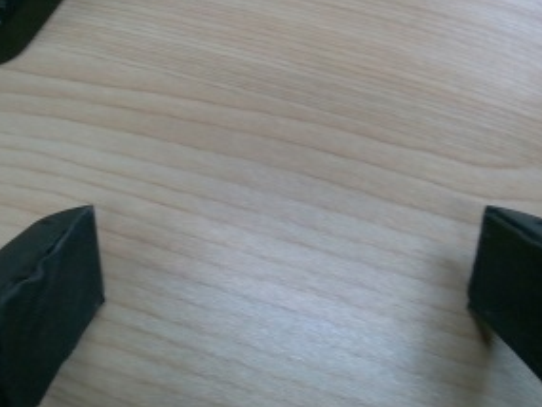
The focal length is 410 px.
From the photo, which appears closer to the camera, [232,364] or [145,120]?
[232,364]

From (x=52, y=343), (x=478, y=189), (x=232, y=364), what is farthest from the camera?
(x=478, y=189)

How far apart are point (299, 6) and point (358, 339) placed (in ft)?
0.37

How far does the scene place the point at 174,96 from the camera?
124mm

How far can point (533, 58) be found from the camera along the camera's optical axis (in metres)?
0.14

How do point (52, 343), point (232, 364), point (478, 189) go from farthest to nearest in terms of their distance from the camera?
point (478, 189) > point (232, 364) > point (52, 343)

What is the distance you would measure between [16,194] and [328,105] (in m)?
0.09

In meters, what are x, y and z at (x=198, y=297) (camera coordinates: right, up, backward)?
(-0.017, -0.022, -0.097)

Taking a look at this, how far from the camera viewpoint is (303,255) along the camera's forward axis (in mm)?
103

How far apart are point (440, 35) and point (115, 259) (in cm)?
12.5

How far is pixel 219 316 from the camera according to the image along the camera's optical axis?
0.314 ft

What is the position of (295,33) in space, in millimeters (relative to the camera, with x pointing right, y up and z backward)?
(8, 57, -139)

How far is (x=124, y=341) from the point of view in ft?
0.30

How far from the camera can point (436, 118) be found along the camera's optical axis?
0.12 metres

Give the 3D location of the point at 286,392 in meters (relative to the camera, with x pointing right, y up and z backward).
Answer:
(0.003, -0.040, -0.089)

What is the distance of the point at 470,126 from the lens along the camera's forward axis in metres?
0.12

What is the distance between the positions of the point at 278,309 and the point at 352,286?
0.73 inches

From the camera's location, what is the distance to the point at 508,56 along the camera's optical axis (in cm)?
13.8

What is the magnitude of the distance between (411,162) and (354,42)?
1.90 inches

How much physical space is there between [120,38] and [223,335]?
102 mm

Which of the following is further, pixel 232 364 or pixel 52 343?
pixel 232 364

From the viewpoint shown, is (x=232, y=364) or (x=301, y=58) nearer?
(x=232, y=364)

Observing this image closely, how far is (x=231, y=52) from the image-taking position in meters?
0.13
